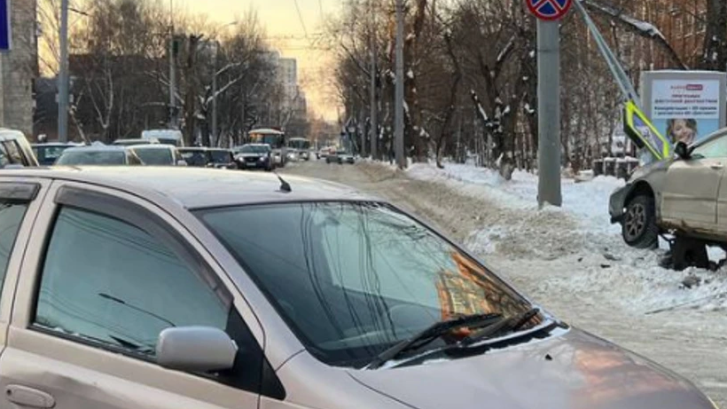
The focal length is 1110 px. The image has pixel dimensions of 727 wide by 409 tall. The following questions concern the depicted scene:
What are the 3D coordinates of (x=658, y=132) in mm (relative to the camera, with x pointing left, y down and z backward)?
(-4948, -1216, -18254)

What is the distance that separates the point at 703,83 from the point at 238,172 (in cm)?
1521

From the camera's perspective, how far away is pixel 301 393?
3211 millimetres

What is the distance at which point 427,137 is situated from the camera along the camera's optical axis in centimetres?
7069

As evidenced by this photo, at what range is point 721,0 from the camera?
1916 cm

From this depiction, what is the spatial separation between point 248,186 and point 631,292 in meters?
8.27

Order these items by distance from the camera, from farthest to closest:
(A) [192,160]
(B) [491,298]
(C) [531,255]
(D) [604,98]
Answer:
1. (D) [604,98]
2. (A) [192,160]
3. (C) [531,255]
4. (B) [491,298]

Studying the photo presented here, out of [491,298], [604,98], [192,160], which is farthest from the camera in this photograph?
[604,98]

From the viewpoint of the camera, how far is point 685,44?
40.5 meters

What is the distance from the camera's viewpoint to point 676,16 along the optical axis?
37.4 metres

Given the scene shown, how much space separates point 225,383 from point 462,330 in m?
0.81

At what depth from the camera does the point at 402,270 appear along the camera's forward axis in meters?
4.10

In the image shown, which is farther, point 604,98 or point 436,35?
point 436,35

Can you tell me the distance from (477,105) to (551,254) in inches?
1224

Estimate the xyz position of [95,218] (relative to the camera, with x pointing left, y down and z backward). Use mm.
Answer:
(883, 48, -3944)

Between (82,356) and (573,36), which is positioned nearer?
(82,356)

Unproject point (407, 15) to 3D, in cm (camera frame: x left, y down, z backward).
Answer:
(-194, -805, -4786)

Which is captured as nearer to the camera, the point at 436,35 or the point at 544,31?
the point at 544,31

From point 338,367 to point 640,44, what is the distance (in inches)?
1722

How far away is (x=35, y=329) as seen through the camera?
152 inches

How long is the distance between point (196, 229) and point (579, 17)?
35.3 m

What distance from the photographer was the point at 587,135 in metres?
56.4

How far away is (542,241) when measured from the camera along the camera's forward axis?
1450cm
